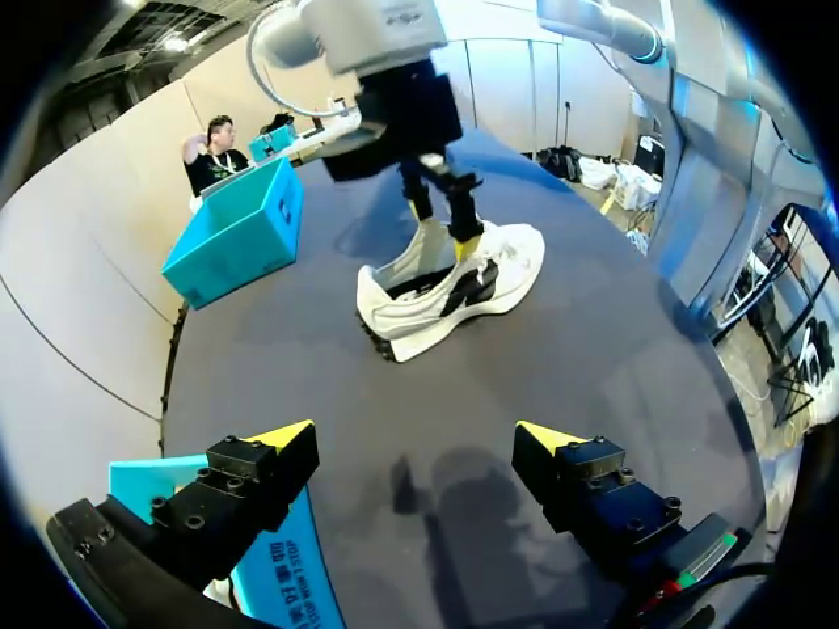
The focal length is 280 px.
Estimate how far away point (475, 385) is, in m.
0.32
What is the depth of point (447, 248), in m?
0.35
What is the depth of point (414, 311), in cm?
30.3
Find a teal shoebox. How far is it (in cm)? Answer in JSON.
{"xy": [240, 236], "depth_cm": 42.8}
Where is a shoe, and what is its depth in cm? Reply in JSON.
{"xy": [412, 300], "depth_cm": 30.0}
